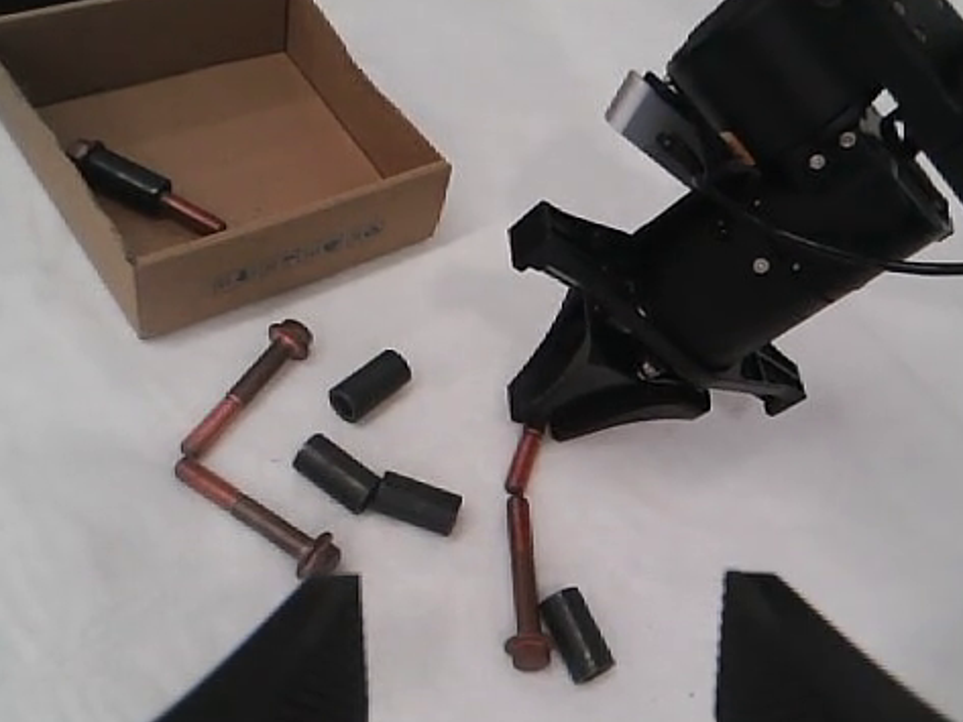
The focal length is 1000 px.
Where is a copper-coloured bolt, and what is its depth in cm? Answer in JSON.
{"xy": [292, 338], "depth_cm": 43.9}
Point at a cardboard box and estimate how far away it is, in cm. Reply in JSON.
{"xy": [218, 80], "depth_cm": 53.0}
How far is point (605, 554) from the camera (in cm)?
43.9
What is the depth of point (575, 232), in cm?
36.5
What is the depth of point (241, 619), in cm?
38.2
